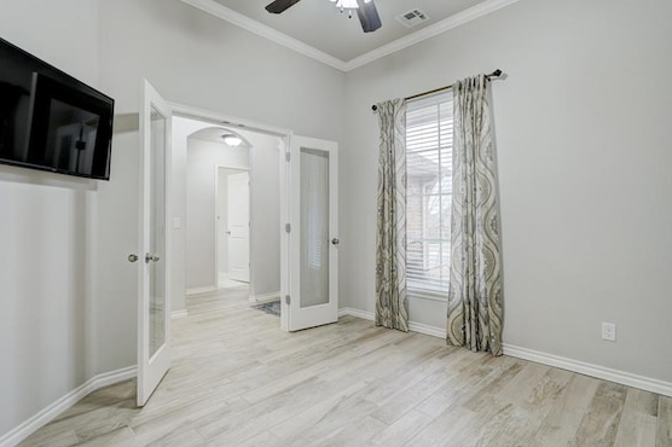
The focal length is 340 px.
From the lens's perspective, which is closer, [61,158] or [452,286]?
[61,158]

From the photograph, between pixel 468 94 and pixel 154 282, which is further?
pixel 468 94

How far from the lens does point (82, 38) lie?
7.69 feet

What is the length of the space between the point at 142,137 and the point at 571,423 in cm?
318

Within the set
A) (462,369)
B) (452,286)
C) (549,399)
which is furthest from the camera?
(452,286)

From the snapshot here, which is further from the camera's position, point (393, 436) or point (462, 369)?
point (462, 369)

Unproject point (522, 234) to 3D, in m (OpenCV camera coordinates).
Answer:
(1.63, 0.10, 3.01)

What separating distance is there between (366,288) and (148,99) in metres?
3.03

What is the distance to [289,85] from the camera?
382 cm

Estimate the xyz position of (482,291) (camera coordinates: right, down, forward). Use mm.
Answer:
(1335, 619, 3140)

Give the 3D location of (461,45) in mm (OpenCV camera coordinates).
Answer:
(1232, -1761, 3366)

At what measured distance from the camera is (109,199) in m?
2.55

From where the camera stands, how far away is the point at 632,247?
2511 mm

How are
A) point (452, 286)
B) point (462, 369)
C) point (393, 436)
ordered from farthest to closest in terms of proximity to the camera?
point (452, 286) → point (462, 369) → point (393, 436)

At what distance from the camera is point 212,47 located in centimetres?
316

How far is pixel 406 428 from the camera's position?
202cm

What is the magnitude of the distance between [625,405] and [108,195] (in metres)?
3.85

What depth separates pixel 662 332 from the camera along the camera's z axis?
94.8 inches

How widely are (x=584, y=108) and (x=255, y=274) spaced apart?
4325mm

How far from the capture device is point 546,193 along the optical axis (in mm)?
2881

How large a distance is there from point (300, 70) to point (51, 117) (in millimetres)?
2588

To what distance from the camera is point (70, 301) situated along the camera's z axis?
2290mm

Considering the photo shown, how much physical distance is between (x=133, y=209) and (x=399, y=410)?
2.41m
